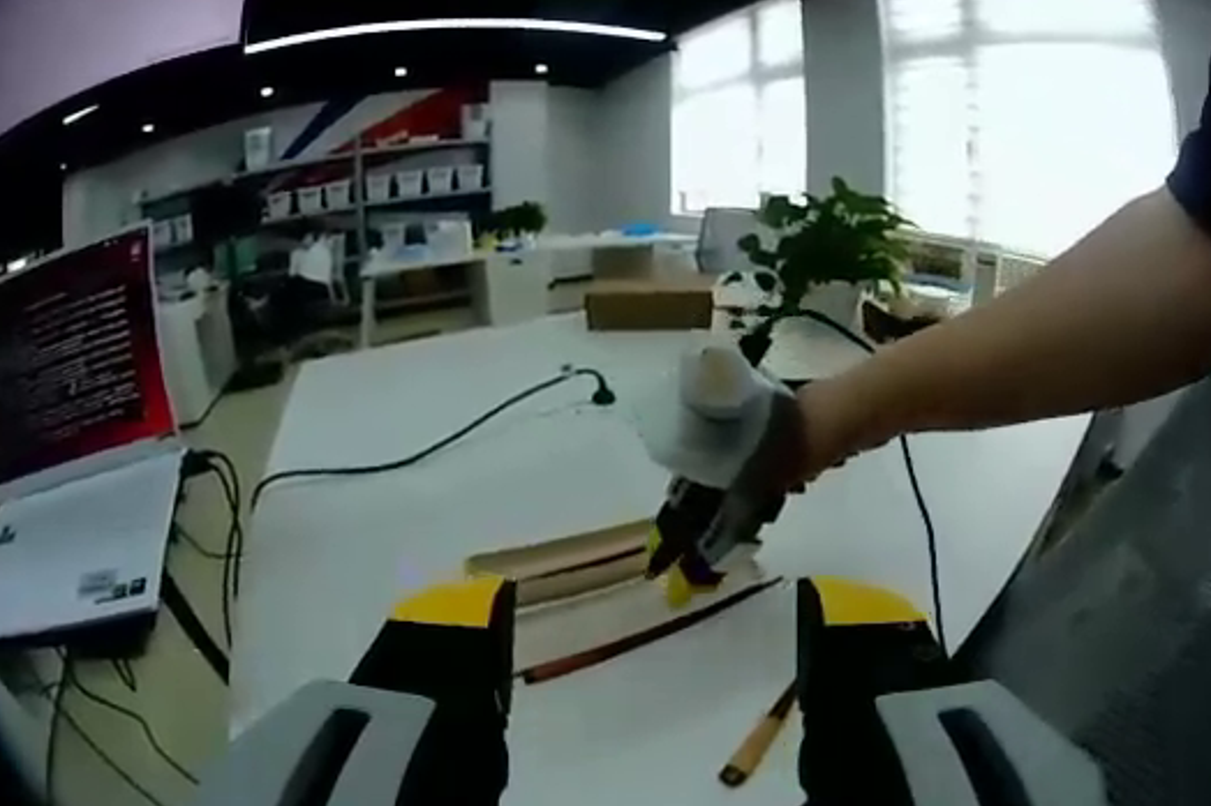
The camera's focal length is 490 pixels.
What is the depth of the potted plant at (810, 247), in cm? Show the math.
Physical span ~ 31.4 cm
Edges: (792, 199), (838, 322)
Span in pixels = sqrt((838 - 792)**2 + (322 - 199)**2) = 131 px
Distance = focal length * physical span / span in pixels = 490 * 31.4 / 131 = 117.5 cm
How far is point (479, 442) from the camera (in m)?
0.62
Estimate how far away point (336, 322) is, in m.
4.01
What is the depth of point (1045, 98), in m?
1.55
